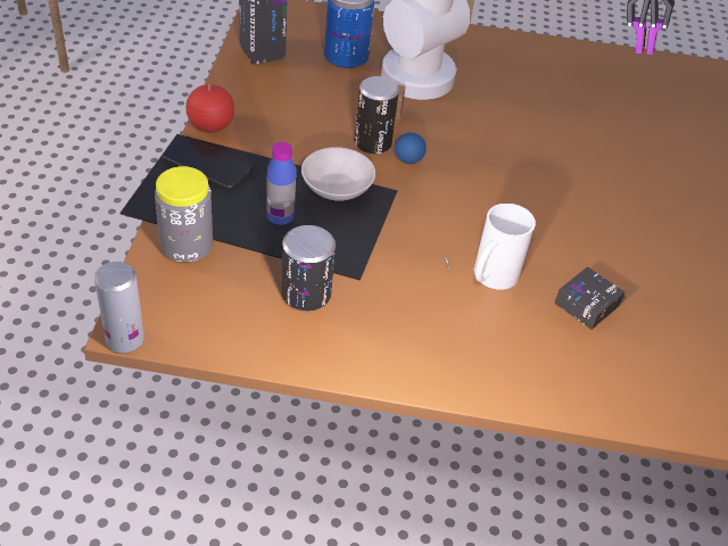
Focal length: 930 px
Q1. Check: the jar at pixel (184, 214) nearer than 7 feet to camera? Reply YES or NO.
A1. YES.

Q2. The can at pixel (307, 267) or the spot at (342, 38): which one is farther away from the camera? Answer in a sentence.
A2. Comparing how far the can at pixel (307, 267) and the spot at (342, 38) are from the camera, the farther is the spot at (342, 38).

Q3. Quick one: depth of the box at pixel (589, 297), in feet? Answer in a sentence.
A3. From the lens, the box at pixel (589, 297) is about 4.5 feet away.

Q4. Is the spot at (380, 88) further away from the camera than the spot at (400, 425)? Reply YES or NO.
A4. NO.

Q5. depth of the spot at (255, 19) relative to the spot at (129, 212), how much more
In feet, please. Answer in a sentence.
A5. The distance from the camera to the spot at (255, 19) exceeds that to the spot at (129, 212) by 0.8 feet.

